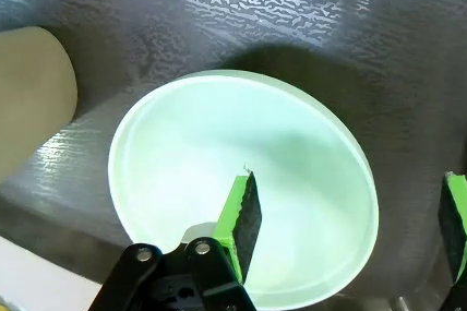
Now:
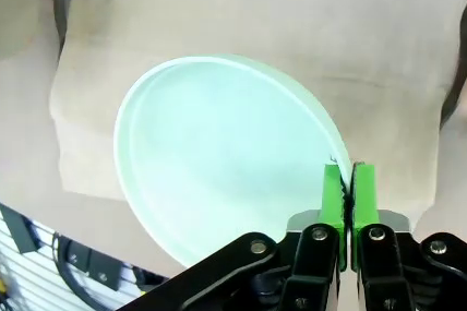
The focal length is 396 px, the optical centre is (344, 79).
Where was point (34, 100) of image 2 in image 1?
out of view
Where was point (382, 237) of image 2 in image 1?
on the gripper
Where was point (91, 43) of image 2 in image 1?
out of view
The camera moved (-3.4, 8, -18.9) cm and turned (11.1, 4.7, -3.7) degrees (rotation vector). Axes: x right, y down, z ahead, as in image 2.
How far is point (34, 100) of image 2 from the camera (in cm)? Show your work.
Match in image 1: out of view, so can't triangulate
Estimated depth ≈ 36.5 cm
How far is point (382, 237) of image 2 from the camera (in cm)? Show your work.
Match in image 1: it moves with the camera, so can't triangulate
Estimated depth ≈ 10.4 cm
